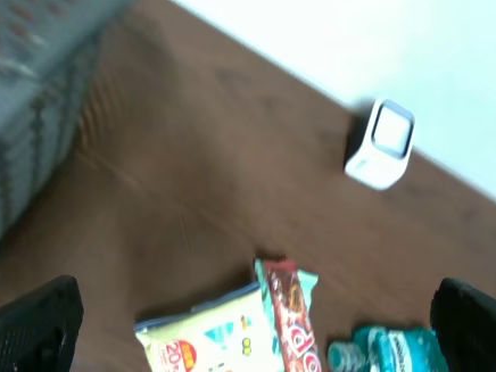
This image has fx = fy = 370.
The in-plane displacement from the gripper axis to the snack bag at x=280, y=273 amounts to 3 centimeters to the right and 23 centimeters down.
